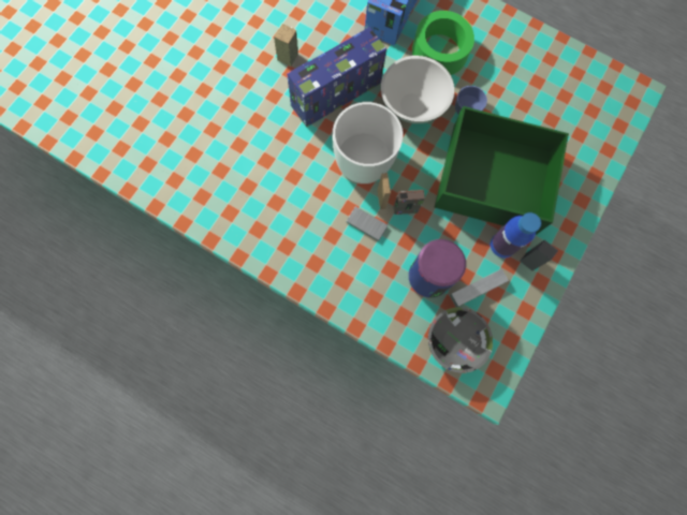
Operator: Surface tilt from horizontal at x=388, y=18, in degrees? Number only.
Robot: 90
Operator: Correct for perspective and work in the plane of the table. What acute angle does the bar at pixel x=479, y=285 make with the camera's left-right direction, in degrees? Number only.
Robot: 27
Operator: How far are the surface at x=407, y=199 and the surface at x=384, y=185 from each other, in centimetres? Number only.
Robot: 4.3
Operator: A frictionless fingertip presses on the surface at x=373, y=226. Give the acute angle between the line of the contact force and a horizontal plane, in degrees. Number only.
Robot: 90
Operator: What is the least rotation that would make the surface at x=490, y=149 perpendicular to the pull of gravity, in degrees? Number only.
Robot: 0
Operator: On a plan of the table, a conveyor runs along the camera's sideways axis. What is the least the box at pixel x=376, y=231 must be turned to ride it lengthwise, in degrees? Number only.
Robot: 31
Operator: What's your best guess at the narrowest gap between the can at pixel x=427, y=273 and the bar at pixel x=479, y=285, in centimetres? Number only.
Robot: 0.9
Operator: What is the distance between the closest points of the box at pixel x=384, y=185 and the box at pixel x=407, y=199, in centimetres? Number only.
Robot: 1.4
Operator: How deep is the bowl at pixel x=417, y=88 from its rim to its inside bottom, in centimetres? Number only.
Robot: 5.6
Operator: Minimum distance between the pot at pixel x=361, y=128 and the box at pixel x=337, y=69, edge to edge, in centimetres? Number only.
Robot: 5.1
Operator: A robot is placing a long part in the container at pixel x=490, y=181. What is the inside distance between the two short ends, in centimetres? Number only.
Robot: 17.8
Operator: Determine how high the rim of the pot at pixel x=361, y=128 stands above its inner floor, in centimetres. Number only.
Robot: 9.1
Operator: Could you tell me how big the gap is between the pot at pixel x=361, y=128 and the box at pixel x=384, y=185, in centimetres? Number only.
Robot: 0.9
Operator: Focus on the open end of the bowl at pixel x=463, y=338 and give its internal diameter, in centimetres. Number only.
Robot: 9.5
